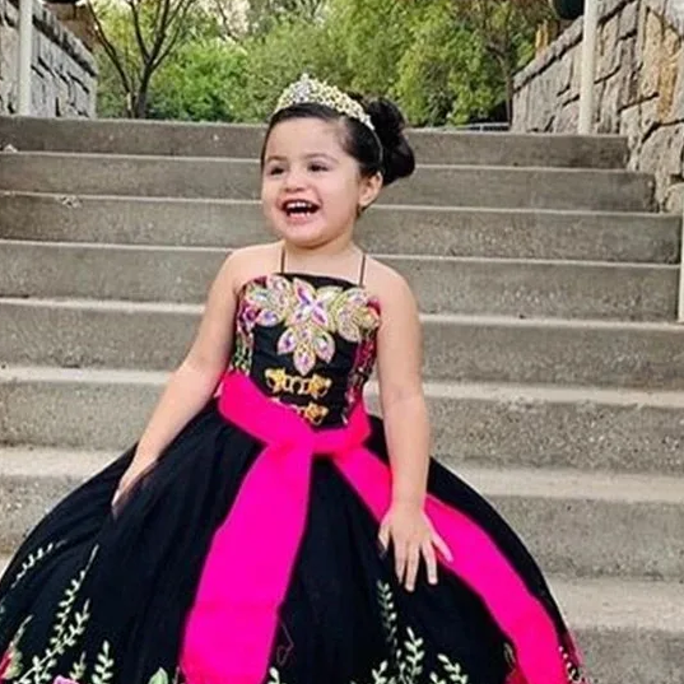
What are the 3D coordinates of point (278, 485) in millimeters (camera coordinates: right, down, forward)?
(-82, 184, 1725)

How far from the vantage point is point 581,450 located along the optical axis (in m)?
3.14

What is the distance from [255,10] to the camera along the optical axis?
23.1 metres

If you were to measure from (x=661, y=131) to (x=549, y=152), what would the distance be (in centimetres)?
53

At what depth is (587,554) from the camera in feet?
9.23

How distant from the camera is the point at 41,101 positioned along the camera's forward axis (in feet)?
19.6

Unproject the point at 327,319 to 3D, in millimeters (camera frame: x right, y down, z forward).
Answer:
(-19, -31, 1808)

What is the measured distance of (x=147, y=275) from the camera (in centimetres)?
377

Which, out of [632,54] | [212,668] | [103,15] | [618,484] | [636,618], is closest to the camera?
[212,668]

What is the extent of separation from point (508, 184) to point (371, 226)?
1.98 ft

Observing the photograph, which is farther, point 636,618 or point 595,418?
point 595,418

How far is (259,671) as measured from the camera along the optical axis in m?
1.56

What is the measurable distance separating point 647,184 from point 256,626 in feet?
10.6

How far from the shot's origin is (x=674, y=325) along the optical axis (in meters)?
3.59

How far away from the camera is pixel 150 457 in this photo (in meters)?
1.81

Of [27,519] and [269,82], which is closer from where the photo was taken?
[27,519]

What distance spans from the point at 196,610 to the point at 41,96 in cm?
472

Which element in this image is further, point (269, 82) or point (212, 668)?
point (269, 82)

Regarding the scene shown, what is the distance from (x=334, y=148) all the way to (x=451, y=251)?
240cm

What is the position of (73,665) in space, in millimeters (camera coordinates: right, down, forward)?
(-322, 387, 1601)

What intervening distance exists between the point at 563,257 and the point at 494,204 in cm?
43

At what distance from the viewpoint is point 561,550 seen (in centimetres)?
281

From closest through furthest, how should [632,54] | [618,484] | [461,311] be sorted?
[618,484]
[461,311]
[632,54]
